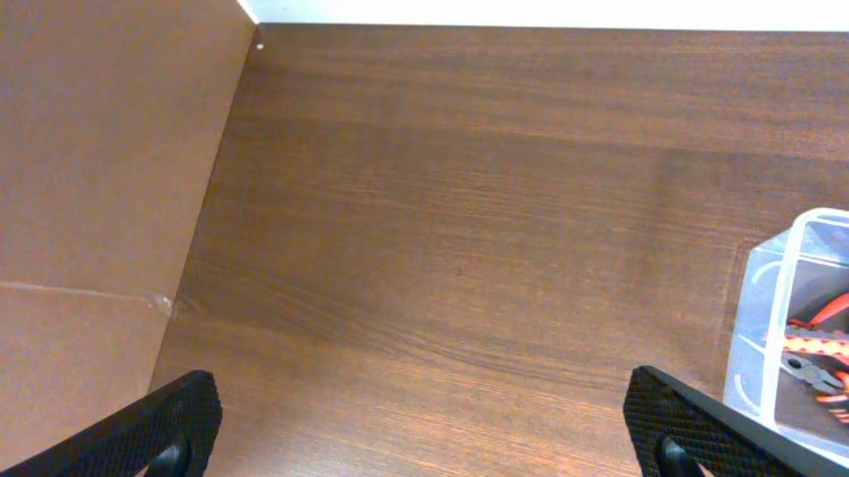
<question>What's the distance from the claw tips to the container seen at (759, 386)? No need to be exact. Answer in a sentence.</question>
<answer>Right now, the container is 351 millimeters from the gripper tips.</answer>
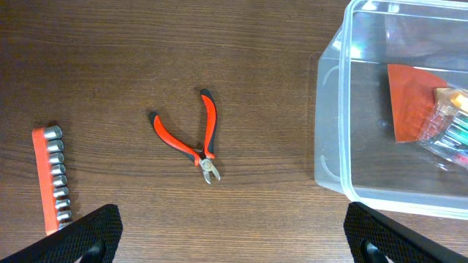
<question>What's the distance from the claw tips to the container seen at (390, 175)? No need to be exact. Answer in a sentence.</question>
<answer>Right now, the container is 266 millimeters from the gripper tips.</answer>
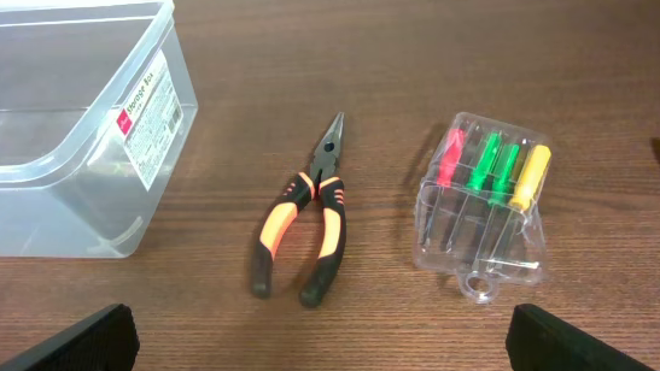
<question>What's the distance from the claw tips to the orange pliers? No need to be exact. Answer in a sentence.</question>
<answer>Right now, the orange pliers are 187 millimeters from the gripper tips.</answer>
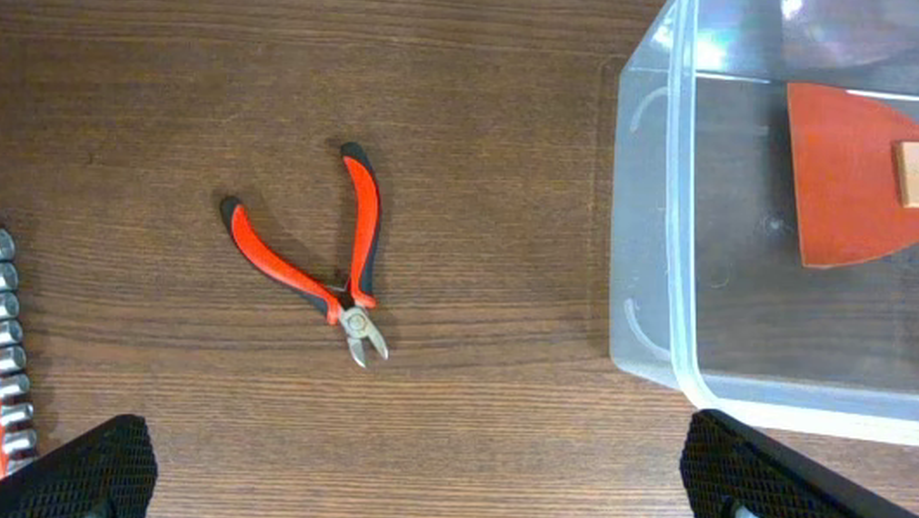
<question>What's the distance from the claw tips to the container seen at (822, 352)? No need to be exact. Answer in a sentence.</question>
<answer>Right now, the container is 278 millimeters from the gripper tips.</answer>
